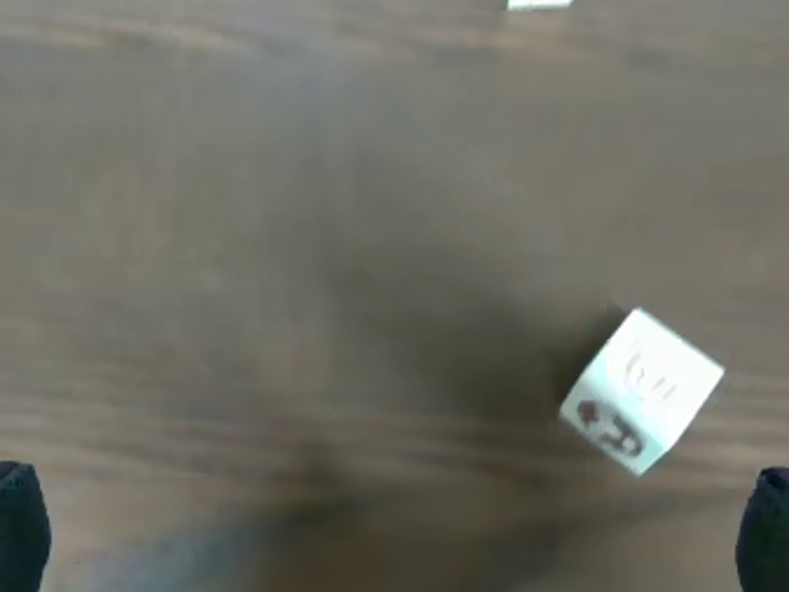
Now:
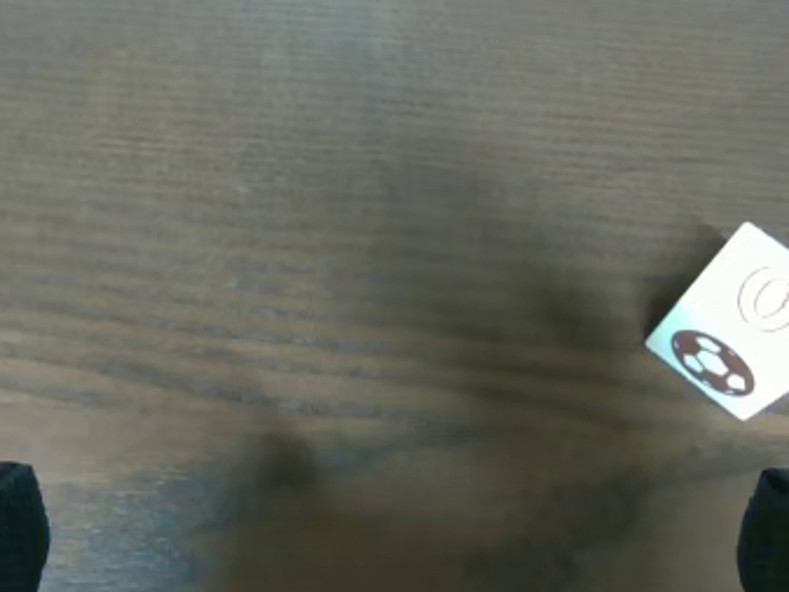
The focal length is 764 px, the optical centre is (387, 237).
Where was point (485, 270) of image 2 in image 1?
[425, 351]
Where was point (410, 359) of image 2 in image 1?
[362, 431]
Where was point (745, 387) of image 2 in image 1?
[636, 448]
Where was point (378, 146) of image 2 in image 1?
[333, 244]
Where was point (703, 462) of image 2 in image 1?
[607, 511]
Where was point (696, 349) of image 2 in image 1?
[596, 416]
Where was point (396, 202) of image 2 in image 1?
[349, 294]
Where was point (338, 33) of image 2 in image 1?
[298, 144]
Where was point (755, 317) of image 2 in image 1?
[641, 388]
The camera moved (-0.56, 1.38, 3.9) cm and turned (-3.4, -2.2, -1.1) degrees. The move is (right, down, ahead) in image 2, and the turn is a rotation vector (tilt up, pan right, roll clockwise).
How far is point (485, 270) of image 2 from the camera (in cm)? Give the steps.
Match in image 1: (425, 351)
Lens distortion: small
With the camera's turn undone = (425, 351) rotated by (3.4, 2.2, 1.1) degrees = (452, 306)
Disparity in y = 306 - 270 = 36 px
Pixels from centre = 306 - 237 = 69 px
Depth = (focal length * move down - pixels from centre * move ahead) / disparity = (764 * 1.38 - 69 * 3.9) / 36 = (1054.32 - 269.1) / 36 = 785.22 / 36 = 21.8 cm
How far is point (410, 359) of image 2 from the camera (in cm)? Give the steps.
Match in image 1: (362, 431)
Lens distortion: small
With the camera's turn undone = (362, 431) rotated by (3.4, 2.2, 1.1) degrees = (388, 383)
Disparity in y = 383 - 359 = 24 px
Pixels from centre = 383 - 237 = 146 px
Depth = (focal length * move down - pixels from centre * move ahead) / disparity = (764 * 1.38 - 146 * 3.9) / 24 = (1054.32 - 569.4) / 24 = 484.92 / 24 = 20.2 cm
